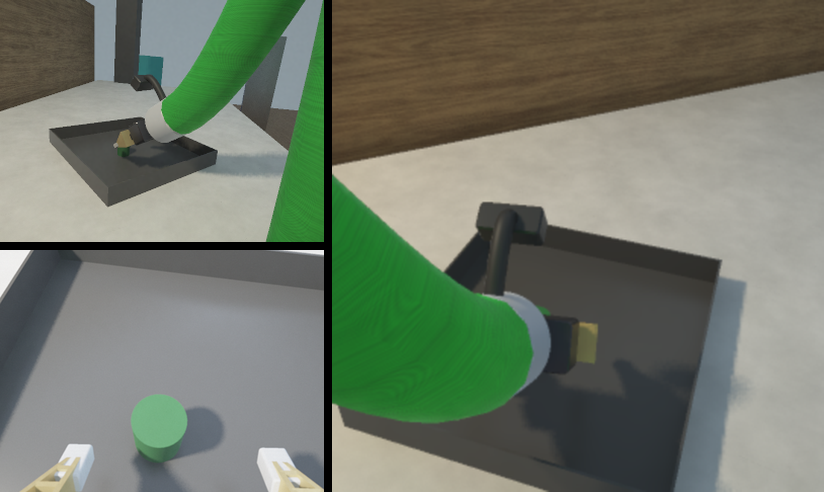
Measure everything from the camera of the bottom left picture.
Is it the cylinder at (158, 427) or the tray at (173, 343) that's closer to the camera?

The cylinder.

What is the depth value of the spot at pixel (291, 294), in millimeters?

229 mm.

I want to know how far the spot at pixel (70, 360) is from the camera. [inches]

7.4 in.

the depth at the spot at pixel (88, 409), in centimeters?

16.9 cm.

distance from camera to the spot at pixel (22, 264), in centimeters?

19.1 cm.

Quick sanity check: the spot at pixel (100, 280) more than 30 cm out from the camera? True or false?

False.

